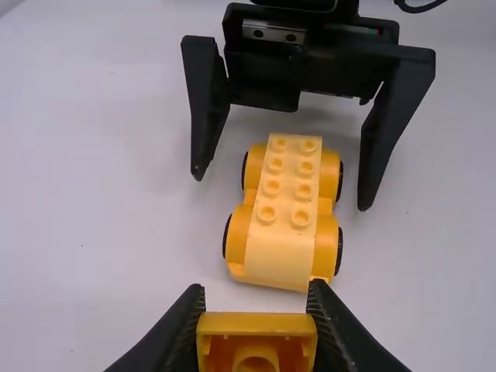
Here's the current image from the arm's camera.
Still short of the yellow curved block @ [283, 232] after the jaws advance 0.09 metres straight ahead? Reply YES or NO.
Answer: NO.
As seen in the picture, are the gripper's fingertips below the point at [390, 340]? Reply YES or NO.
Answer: NO.
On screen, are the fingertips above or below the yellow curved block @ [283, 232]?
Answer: Below.
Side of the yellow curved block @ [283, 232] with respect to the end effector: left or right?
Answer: Right.
